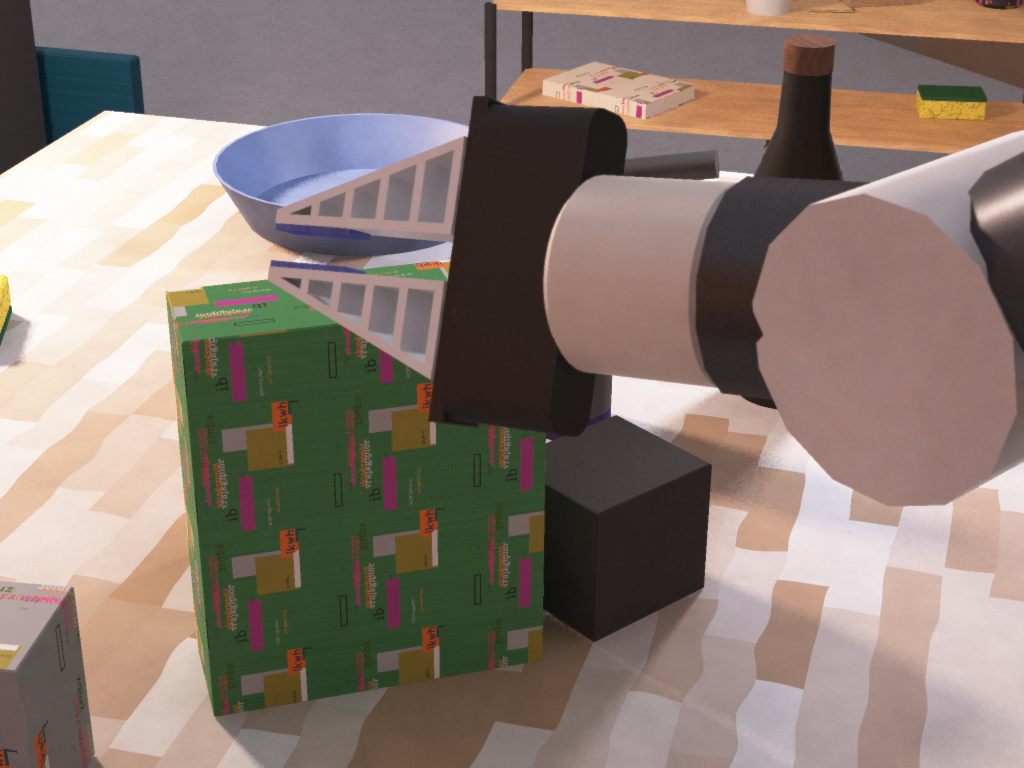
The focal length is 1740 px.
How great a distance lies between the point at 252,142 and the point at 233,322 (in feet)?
2.399

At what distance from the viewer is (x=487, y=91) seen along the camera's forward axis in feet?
8.398

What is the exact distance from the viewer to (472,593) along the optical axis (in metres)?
0.834

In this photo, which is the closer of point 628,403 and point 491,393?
point 491,393

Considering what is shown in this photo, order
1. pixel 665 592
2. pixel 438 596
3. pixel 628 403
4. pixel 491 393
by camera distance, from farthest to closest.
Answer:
pixel 628 403 > pixel 665 592 > pixel 438 596 > pixel 491 393

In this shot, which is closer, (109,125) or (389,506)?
(389,506)

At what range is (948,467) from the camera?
17.20 inches

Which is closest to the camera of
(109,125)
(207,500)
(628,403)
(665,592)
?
(207,500)

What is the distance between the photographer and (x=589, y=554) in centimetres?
85.9

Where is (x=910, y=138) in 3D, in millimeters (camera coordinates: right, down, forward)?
(570, -351, 2486)

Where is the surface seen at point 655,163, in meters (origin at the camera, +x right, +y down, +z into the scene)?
(0.110, -0.170, 1.338)

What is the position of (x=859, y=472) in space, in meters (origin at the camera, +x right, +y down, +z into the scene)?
(0.092, 0.023, 0.460)

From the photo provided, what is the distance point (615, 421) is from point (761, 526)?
116 millimetres

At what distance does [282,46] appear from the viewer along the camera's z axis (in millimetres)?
4728

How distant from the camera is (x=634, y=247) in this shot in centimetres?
49.4

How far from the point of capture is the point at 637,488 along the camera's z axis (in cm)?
86.6

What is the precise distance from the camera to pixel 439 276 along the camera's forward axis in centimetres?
79.9

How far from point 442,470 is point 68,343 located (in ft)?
1.584

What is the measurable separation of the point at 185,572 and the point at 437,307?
433 millimetres

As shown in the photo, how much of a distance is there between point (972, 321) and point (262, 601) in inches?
18.09

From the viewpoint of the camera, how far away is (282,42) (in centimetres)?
476.4

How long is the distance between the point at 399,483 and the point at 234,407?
88 mm
